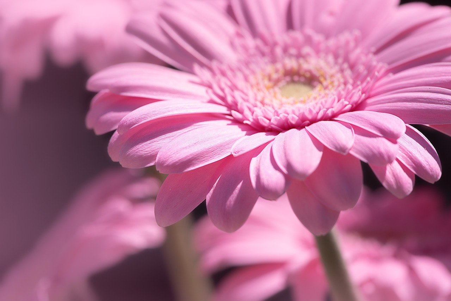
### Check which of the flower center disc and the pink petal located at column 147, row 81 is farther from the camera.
the flower center disc

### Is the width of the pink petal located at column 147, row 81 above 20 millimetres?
no

